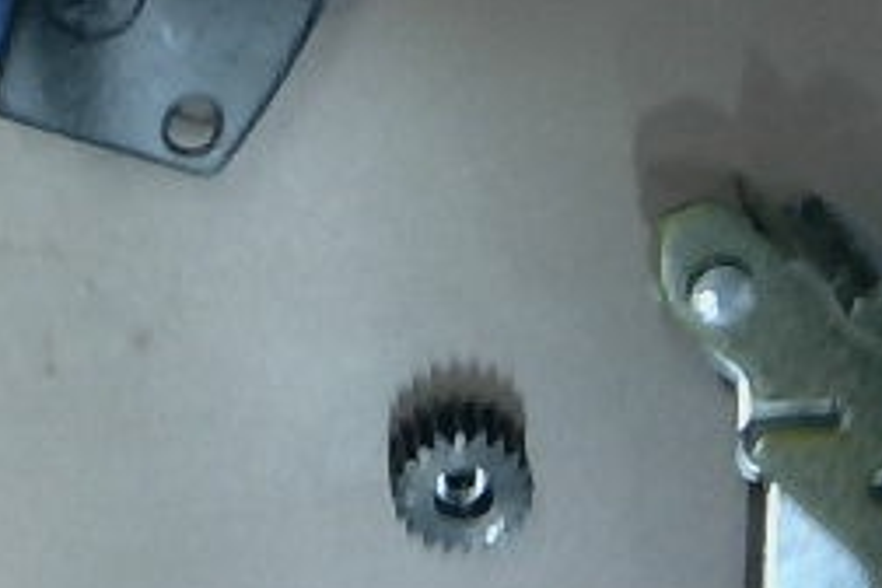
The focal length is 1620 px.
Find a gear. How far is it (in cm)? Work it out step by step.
Position in the image: (463, 488)
Edge pixels: (462, 393), (462, 547)
Span in pixels = 547 - 393 = 154 px
Actual span: about 2.4 cm
Distance = focal length * actual span / span in pixels = 1620 * 2.4 / 154 = 25.2 cm
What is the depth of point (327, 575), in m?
0.260
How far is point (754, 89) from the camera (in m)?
0.233
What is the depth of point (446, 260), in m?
0.242
